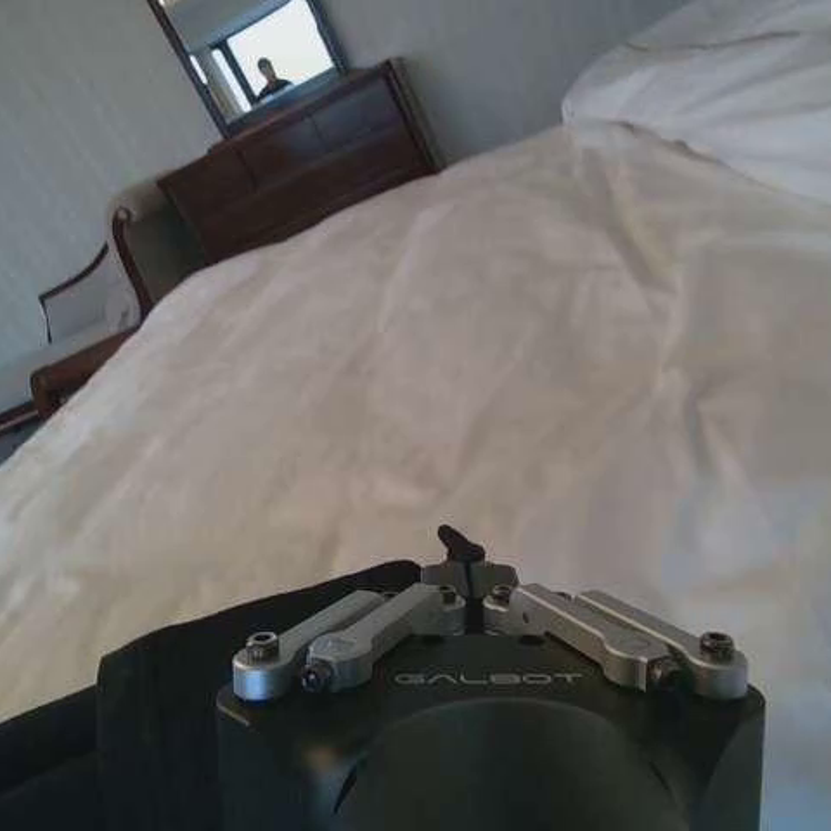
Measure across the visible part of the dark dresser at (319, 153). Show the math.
Actual size ~ 113.0 cm
Opposite edges: (183, 214), (412, 113)
Apparent size = sqrt((412 - 183)**2 + (214 - 113)**2) = 250 px
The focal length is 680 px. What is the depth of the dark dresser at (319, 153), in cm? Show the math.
Distance from the camera = focal length * actual size / apparent size = 680 * 113.0 / 250 = 307.4 cm
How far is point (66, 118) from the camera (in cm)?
331.9
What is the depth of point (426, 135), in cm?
296.4
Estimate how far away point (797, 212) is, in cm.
54.3
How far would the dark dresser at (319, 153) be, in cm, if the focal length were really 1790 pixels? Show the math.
Distance from the camera = focal length * actual size / apparent size = 1790 * 113.0 / 250 = 809.1 cm
